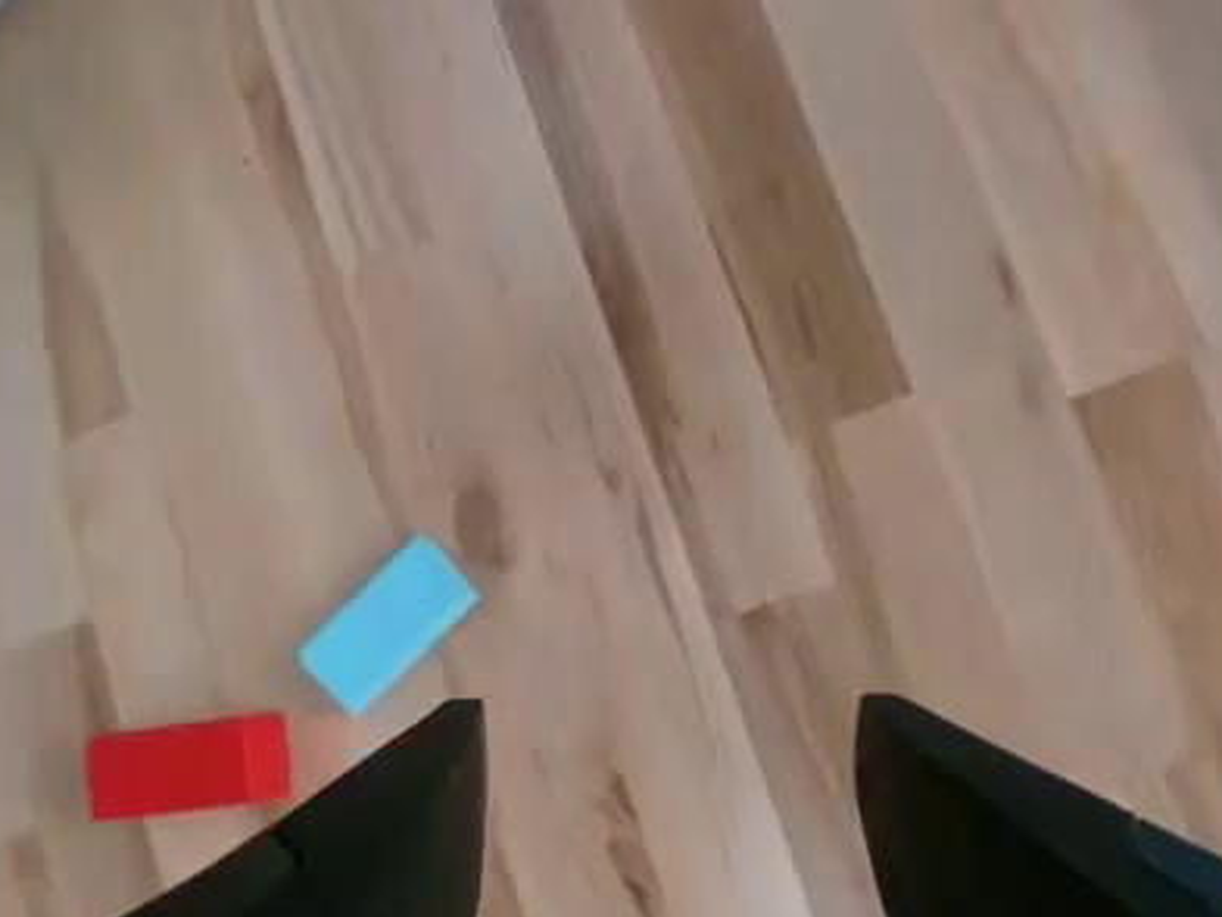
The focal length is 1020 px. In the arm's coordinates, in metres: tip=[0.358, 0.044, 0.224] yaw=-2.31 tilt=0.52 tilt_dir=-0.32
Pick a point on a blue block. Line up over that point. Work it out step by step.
Blue block: pixel (397, 619)
Spot straight below the gripper: (781, 700)
Offset right in the picture ≈ -0.128 m
Offset up in the picture ≈ 0.026 m
Picture right, in the arm's axes = (cos(yaw), sin(yaw)) = (cos(-2.31), sin(-2.31)) = (-0.674, -0.739)
Picture up, in the arm's axes = (-sin(yaw), cos(yaw)) = (0.739, -0.674)
Move = offset right × picture right + offset up × picture up = -0.128 × (-0.674, -0.739) + 0.026 × (0.739, -0.674) = (0.105, 0.077) m
New position = tip + move = (0.358, 0.044) + (0.105, 0.077) = (0.463, 0.121) m
Distance to move = √(0.105² + 0.077²) = 0.130 m
Lined up already (within 0.02 m)? 0.130 ≥ 0.02, so no
